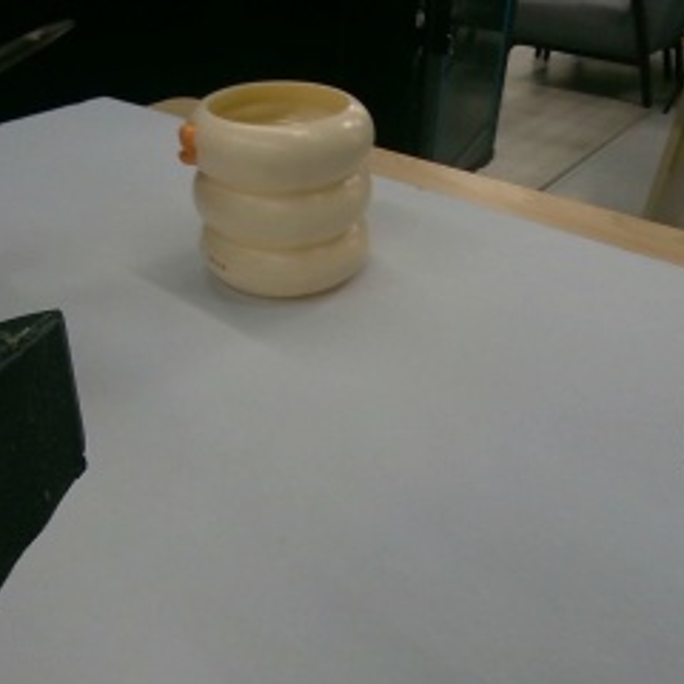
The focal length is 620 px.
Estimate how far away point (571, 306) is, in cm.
35.9
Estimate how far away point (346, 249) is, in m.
0.36
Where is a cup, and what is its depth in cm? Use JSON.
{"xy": [283, 186], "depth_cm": 31.5}
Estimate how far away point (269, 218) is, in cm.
32.5
